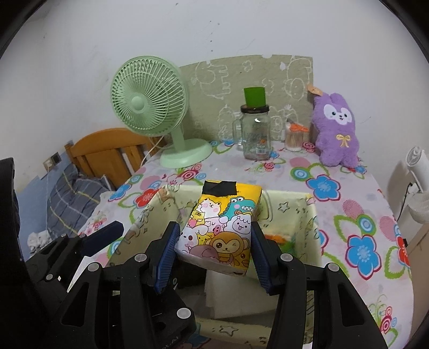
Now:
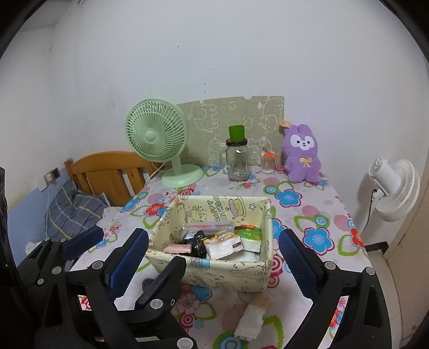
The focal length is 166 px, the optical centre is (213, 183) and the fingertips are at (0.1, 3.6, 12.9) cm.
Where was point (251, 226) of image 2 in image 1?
[278, 239]
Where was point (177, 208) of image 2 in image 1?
[163, 204]
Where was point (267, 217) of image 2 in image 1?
[313, 232]
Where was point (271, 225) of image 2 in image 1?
[319, 245]
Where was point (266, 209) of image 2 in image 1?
[309, 216]
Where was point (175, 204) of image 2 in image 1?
[159, 200]
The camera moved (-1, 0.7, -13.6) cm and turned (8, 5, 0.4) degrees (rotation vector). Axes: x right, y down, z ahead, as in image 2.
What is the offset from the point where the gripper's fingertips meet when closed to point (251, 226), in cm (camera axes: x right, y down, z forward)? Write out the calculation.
Match in image 1: (278, 239)
Lens distortion: small
Without the rotation = (278, 239) rotated by (-8, -5, -0.4) degrees = (266, 264)
Shift in y = 264 - 226 = 38 px
Pixels from centre = 264 - 183 = 81 px
Depth = (focal length * move down - pixels from centre * move ahead) / shift = (166 * 0.7 - 81 * (-13.6)) / 38 = (116.2 - (-1101.6)) / 38 = 1217.8 / 38 = 32.0 cm
Right of the camera ~ 7.6 cm
Down from the camera ~ 8.7 cm
Offset = (right, down, depth) - fingertips = (7.6, 8.7, 32.0) - (0.1, 3.6, 12.9) = (7.5, 5.1, 19.1) cm
Is that point where the fingertips would close? no
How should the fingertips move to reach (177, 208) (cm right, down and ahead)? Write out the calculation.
Match in image 1: (163, 204)
Lens distortion: small
Without the rotation = (163, 204) rotated by (-8, -5, -0.4) degrees = (145, 230)
Shift in x = 145 - 177 = -32 px
Pixels from centre = 145 - 213 = -68 px
Depth = (focal length * move right - pixels from centre * move ahead) / shift = (166 * (-1) - (-68) * (-13.6)) / (-32) = (-166 - 924.8) / (-32) = -1090.8 / (-32) = 34.1 cm
Right of the camera ~ -7.6 cm
Down from the camera ~ 5.1 cm
Offset = (right, down, depth) - fingertips = (-7.6, 5.1, 34.1) - (0.1, 3.6, 12.9) = (-7.7, 1.5, 21.2) cm
Is that point where the fingertips would close? no
